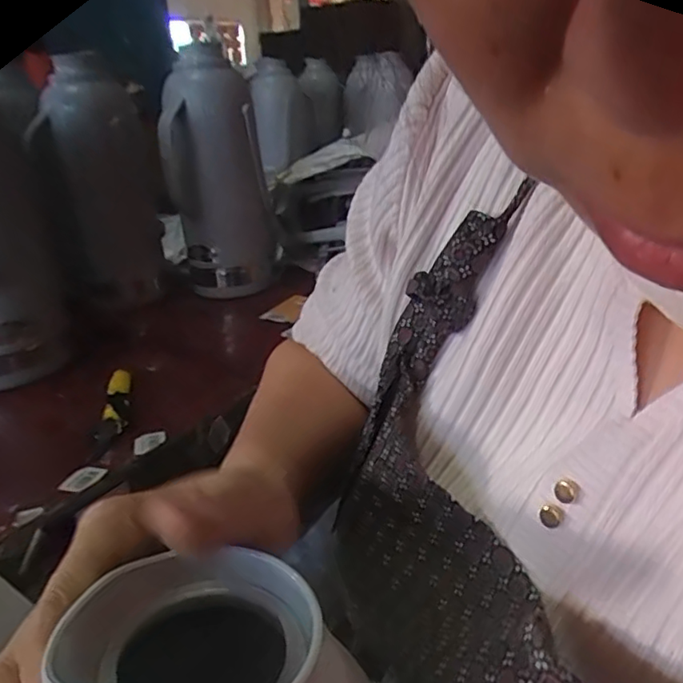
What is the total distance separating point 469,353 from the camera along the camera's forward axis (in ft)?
0.797

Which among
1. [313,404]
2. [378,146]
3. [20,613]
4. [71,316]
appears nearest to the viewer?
[313,404]

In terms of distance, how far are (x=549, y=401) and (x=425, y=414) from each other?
57mm

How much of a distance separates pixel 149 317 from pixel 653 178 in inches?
33.21

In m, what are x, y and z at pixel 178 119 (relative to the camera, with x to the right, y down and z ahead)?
(-0.221, -0.301, 0.806)

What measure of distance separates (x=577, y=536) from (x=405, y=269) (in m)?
0.136

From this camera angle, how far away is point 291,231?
104.2cm

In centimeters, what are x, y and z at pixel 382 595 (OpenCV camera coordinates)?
(1.8, 11.2, 26.1)

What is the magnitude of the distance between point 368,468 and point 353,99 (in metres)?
1.596

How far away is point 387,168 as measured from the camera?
0.287m

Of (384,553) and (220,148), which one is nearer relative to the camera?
(384,553)

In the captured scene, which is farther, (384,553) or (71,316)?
(71,316)

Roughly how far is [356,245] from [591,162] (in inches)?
9.84

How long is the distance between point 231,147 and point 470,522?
0.744 meters

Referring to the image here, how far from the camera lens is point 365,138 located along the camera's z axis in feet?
3.145

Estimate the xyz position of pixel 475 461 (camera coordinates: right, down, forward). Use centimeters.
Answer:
(5.6, 5.1, 25.0)

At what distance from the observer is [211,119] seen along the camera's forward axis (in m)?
0.835

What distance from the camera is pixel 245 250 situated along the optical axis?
3.064 feet

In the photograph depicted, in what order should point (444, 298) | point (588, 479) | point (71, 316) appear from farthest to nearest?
point (71, 316)
point (444, 298)
point (588, 479)

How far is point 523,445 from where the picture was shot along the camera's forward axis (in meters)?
0.234

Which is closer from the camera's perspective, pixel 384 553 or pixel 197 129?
pixel 384 553

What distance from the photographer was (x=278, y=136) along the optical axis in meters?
1.439

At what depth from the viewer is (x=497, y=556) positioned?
8.69 inches
